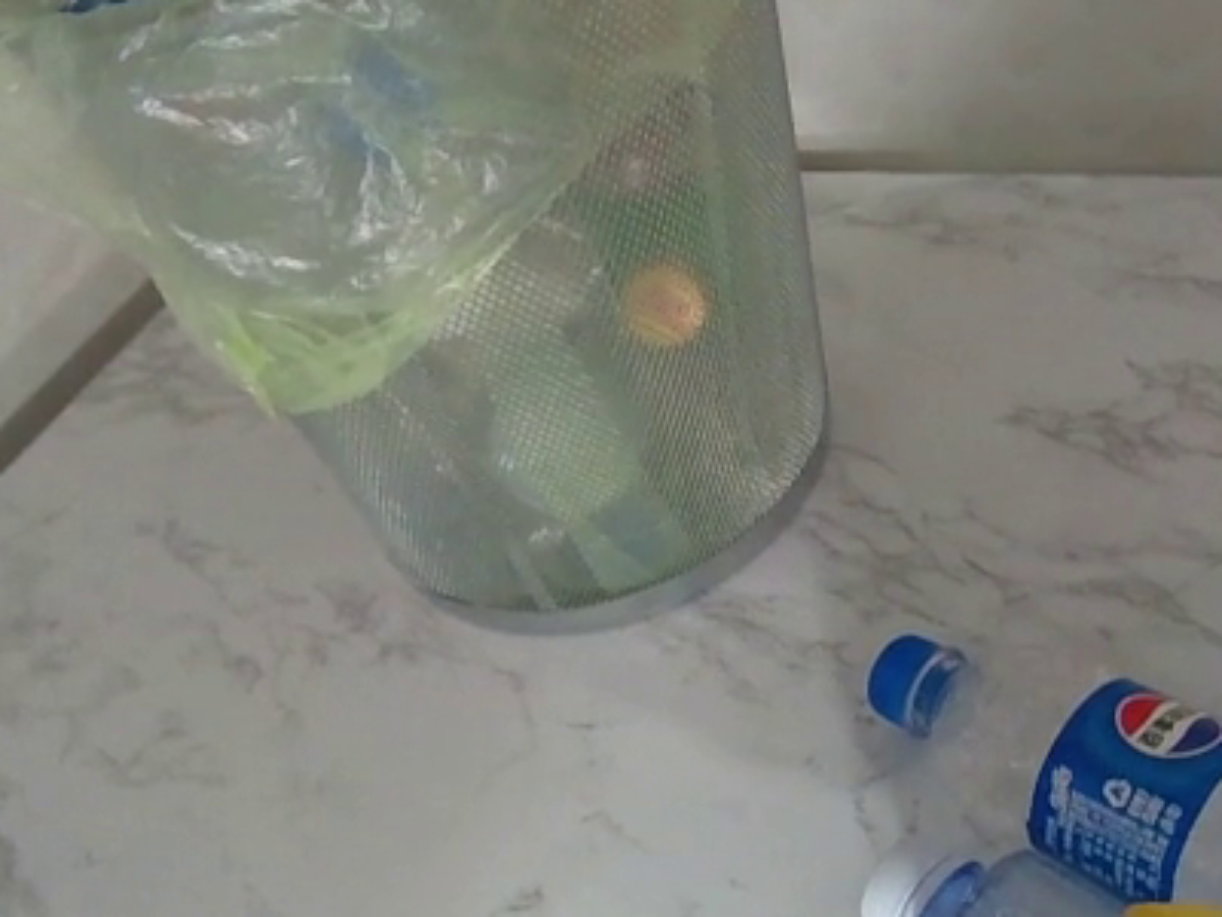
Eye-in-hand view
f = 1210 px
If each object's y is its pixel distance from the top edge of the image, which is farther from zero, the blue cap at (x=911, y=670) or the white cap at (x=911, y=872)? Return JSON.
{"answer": "the white cap"}

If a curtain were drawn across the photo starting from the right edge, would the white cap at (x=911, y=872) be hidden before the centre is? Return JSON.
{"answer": "yes"}

